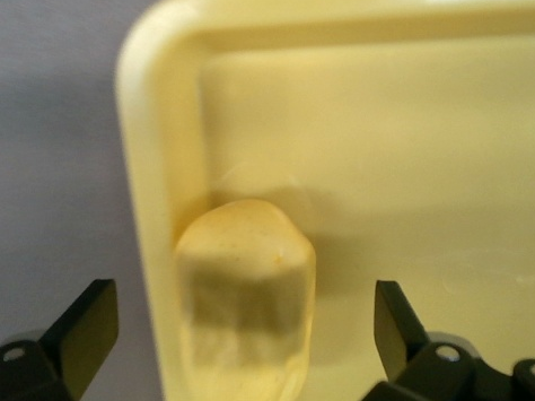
Q: How far is the potato from me, looking through this camera? Use cm.
A: Depth: 18.0 centimeters.
